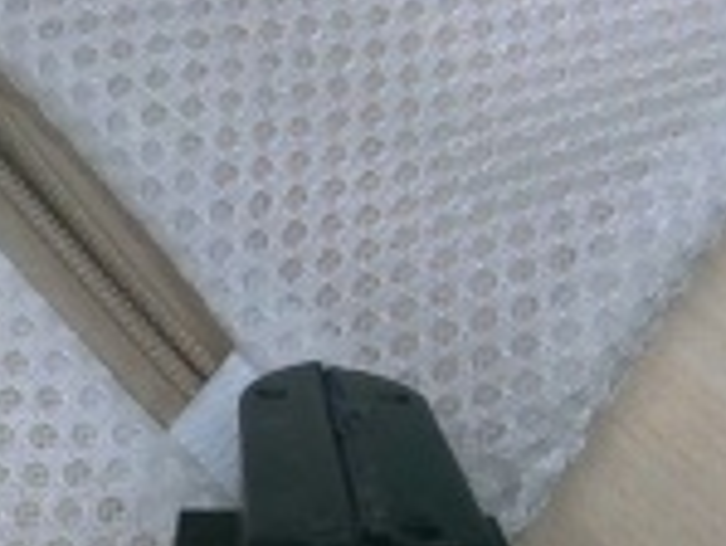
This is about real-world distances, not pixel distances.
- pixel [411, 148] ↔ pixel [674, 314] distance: 4 centimeters
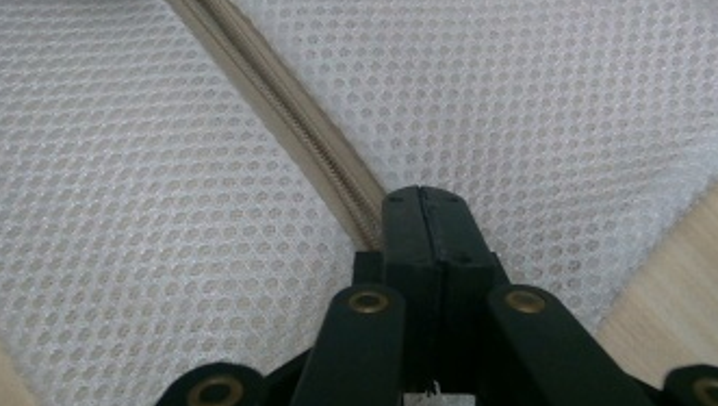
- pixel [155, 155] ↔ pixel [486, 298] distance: 9 centimeters
